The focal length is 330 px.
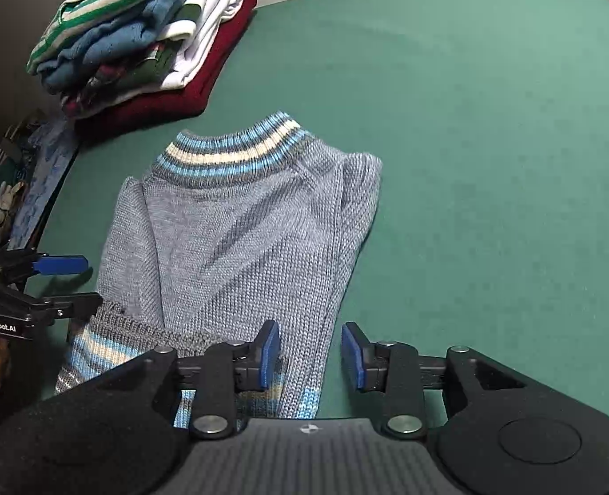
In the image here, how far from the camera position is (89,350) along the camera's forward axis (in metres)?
0.203

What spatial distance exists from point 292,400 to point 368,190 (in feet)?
0.414

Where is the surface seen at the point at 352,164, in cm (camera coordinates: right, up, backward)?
(2.8, 4.9, -19.0)

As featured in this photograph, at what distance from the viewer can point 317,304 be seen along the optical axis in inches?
7.07

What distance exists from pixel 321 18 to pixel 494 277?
1.116ft

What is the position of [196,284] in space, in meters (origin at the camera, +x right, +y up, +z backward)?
(-0.079, -0.027, -0.233)

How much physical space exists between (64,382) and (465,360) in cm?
28.7

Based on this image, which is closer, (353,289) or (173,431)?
(173,431)

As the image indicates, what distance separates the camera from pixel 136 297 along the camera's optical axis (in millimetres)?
230

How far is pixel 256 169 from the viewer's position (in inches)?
9.59

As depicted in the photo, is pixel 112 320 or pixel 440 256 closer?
pixel 440 256

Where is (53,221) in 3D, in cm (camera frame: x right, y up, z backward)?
(-39.1, 3.9, -40.5)

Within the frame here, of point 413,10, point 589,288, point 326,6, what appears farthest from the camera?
point 326,6

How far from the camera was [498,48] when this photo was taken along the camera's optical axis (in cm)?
21.8

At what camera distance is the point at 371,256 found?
200 mm

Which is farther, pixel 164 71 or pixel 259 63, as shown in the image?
pixel 259 63

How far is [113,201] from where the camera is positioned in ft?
1.112

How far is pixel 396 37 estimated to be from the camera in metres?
0.266

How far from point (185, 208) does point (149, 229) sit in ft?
0.128

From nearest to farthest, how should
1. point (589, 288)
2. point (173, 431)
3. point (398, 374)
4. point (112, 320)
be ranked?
point (173, 431)
point (398, 374)
point (589, 288)
point (112, 320)

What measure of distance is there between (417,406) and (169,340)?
16.7cm

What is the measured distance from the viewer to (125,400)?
5.9cm

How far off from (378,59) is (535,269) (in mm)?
222
